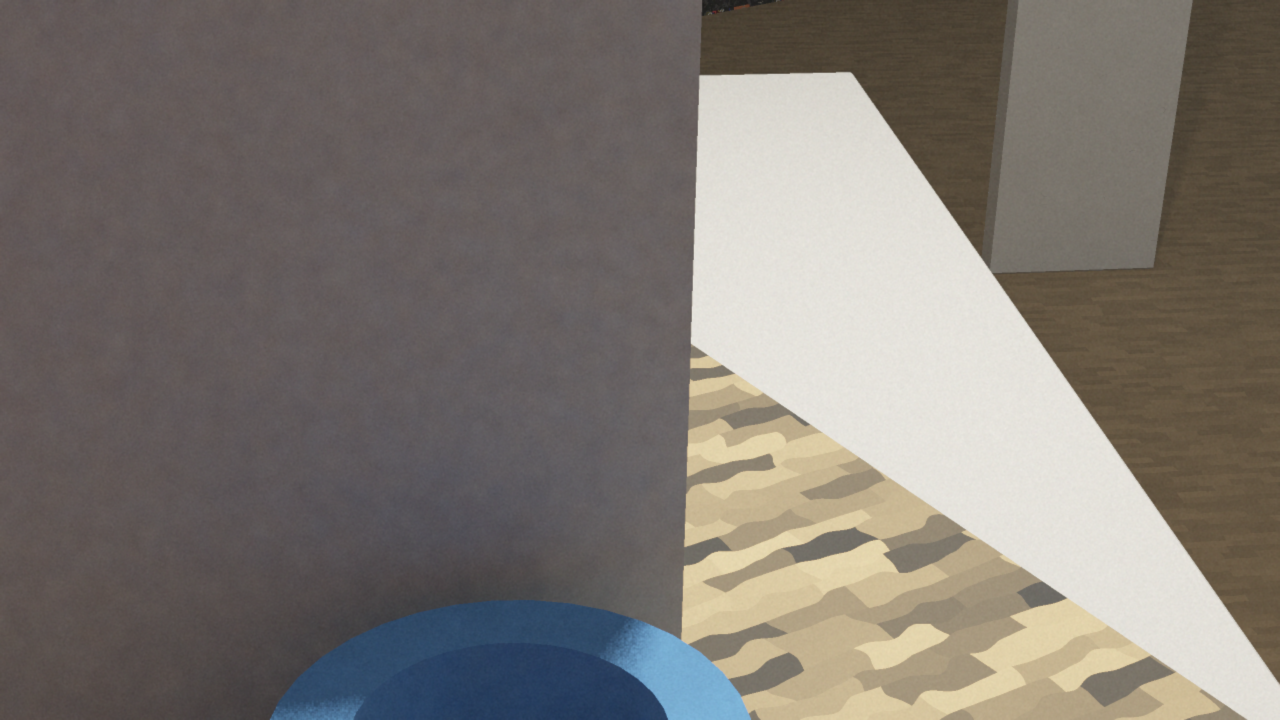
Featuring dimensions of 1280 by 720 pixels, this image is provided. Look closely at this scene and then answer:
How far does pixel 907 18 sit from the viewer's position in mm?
3705

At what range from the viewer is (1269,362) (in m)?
2.398

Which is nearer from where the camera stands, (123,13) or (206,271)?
(123,13)

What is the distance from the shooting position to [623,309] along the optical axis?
0.493 meters

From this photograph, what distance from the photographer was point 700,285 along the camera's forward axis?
2.646 ft

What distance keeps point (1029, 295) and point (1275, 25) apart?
56.95 inches

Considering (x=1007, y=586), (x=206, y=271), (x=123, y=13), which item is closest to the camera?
(x=123, y=13)

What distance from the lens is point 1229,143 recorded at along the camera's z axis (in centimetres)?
310.8

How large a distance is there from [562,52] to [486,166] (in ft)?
0.109

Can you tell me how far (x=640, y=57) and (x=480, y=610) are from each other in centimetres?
14.8

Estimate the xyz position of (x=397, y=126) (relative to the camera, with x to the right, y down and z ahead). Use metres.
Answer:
(-0.057, -0.055, 0.459)

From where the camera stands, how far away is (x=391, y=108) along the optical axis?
17.98 inches

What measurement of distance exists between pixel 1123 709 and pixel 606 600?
0.150 meters

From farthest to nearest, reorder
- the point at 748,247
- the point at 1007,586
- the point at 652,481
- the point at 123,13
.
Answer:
the point at 748,247
the point at 1007,586
the point at 652,481
the point at 123,13

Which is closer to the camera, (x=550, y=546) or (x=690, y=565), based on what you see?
(x=550, y=546)

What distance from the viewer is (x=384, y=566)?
511 millimetres

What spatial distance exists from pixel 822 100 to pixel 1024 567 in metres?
0.454

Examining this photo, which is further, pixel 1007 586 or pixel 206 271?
pixel 1007 586

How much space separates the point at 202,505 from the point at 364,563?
45 millimetres

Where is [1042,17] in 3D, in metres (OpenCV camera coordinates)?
(0.511, -0.435, 2.466)

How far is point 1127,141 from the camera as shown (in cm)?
255.8

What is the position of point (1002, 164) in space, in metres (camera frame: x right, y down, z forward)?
(0.476, -0.257, 2.550)

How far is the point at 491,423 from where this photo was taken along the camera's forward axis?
499 millimetres
